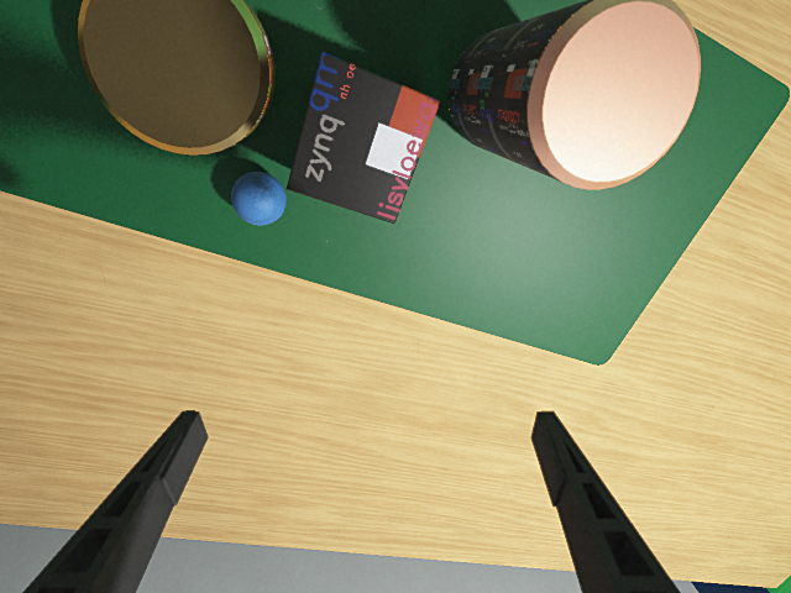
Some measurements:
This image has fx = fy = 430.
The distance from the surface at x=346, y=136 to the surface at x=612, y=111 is 11.7 centimeters.
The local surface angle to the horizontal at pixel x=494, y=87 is 90°.
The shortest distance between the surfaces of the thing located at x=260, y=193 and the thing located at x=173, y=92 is 1.7 centimeters.
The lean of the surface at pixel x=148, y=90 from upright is 90°.
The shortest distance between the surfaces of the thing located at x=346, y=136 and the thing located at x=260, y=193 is 0.8 centimeters.
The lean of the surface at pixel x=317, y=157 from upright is 90°.
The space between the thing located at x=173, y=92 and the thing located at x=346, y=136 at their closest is 2.1 centimeters.
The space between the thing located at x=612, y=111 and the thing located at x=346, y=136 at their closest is 1.6 centimeters.
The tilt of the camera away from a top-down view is 28°.
